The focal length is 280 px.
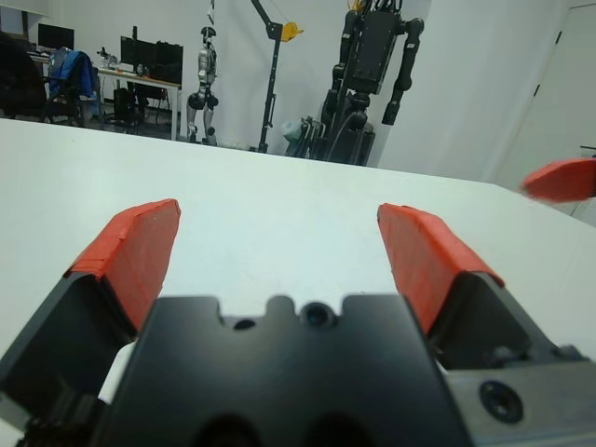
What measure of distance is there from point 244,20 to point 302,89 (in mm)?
618

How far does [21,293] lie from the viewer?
0.557ft

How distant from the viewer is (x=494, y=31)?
5.661 ft

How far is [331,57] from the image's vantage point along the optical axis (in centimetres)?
213.0

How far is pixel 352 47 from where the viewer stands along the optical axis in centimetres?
112.7

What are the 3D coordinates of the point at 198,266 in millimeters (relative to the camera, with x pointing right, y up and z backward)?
(-67, -26, -228)

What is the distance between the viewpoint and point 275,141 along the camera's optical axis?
231.1cm

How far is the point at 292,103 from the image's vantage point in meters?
2.285

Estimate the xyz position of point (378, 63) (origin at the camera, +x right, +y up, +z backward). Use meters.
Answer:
(0.390, 0.689, -1.122)

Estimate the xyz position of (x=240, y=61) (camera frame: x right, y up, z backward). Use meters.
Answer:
(-0.298, 1.269, -2.047)

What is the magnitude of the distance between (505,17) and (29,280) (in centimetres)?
258.6

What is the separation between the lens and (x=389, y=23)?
1047 millimetres

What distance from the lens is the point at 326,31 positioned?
81.01 inches

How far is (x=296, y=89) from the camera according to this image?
223.8 centimetres
